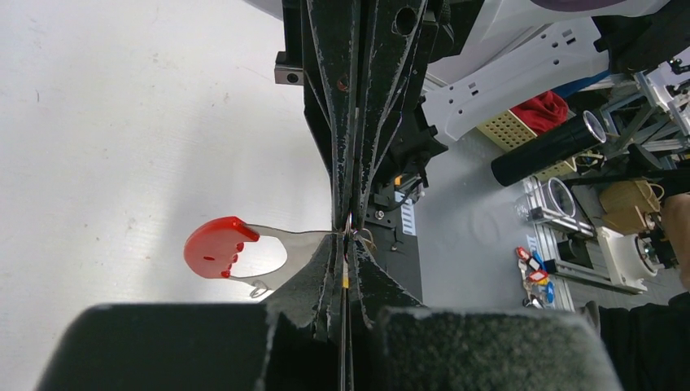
- The surface at (x=508, y=186) is how far from the surface at (x=49, y=331)? (in inches)
= 31.8
- What distance separates the surface at (x=159, y=52) from the camera? (in inches)
= 17.8
- Depth to the surface at (x=49, y=331), please. (in inches)
= 11.5
- What is the distance between the surface at (x=540, y=303) and the surface at (x=31, y=80), measured point to point? (in inches)
= 33.6
- Please report the distance between the lens and the surface at (x=31, y=80). (in inches)
= 14.2
- Compare the depth of the surface at (x=288, y=344) and the surface at (x=508, y=186); which is closer to the camera?
= surface at (x=288, y=344)
